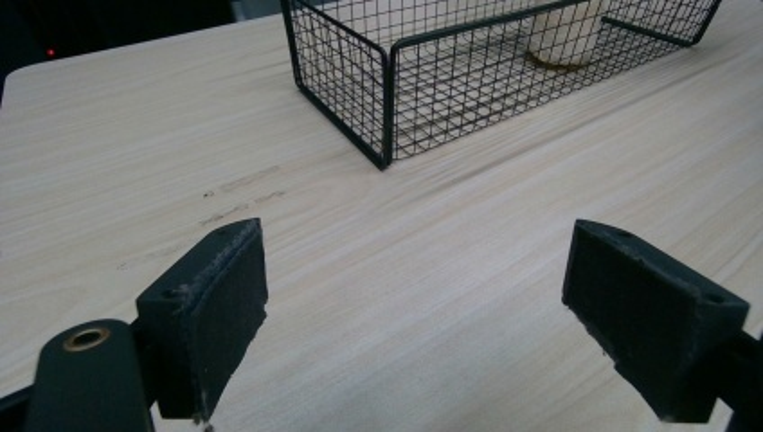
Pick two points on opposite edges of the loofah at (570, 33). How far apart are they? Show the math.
Physical span ≈ 5.5 cm
Edges: (534, 23), (594, 40)
Apparent span = sqrt((594 - 534)^2 + (40 - 23)^2) = 62 px
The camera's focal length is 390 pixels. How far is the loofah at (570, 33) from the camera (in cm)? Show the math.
Depth = focal length * physical span / apparent span = 390 * 5.5 / 62 = 34.6 cm
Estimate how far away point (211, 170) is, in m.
0.27
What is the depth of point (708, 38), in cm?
40.2
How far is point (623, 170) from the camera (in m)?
0.26
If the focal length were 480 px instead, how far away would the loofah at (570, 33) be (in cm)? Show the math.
Depth = focal length * physical span / apparent span = 480 * 5.5 / 62 = 42.6 cm
